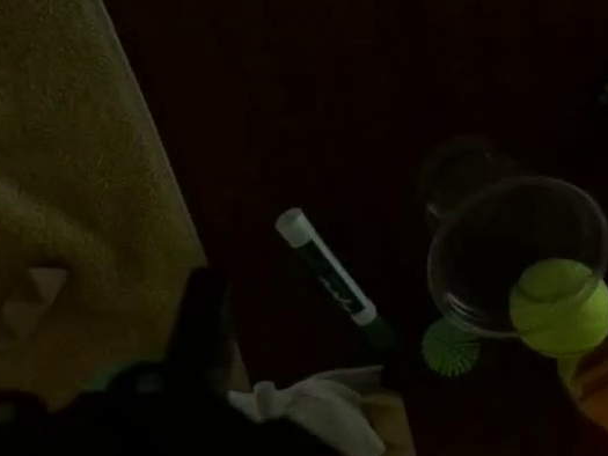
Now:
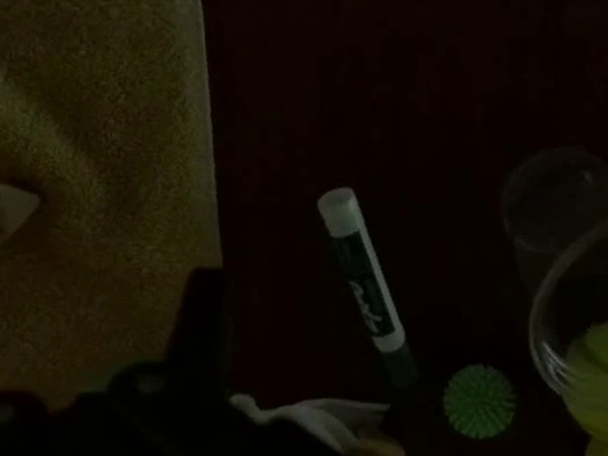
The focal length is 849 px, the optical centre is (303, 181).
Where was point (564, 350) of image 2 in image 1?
[500, 296]
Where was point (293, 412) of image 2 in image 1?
[306, 386]
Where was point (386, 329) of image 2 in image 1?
[357, 307]
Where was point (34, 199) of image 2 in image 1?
[62, 273]
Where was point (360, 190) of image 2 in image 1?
[306, 207]
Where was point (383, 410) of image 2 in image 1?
[379, 369]
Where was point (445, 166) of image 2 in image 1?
[368, 173]
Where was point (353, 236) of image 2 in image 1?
[309, 244]
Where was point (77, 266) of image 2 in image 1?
[108, 312]
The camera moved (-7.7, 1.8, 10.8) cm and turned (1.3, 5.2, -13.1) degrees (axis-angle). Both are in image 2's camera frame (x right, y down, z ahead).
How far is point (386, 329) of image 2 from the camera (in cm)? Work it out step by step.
Match in image 1: (357, 307)
Lens distortion: small
Corrected for the turn = (357, 307) rotated by (-1.3, -5.2, 13.1) degrees = (248, 327)
Disparity in x = 248 - 386 = -138 px
Pixels from centre = 248 - 303 = -55 px
Depth = (focal length · move right - pixels from centre · move ahead) / disparity = (849 · (-7.7) - (-55) · 10.8) / (-138) = (-6537.3 - (-594)) / (-138) = -5943.3 / (-138) = 43.1 cm
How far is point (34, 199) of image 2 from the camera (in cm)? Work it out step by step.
Match in image 1: (62, 273)
Lens distortion: small
Corrected for the turn = (62, 273) rotated by (-1.3, -5.2, 13.1) degrees = (-41, 228)
Disparity in x = -41 - 34 = -75 px
Pixels from centre = -41 - 303 = -344 px
Depth = (focal length · move right - pixels from centre · move ahead) / disparity = (849 · (-7.7) - (-344) · 10.8) / (-75) = (-6537.3 - (-3715.2)) / (-75) = -2822.1 / (-75) = 37.6 cm
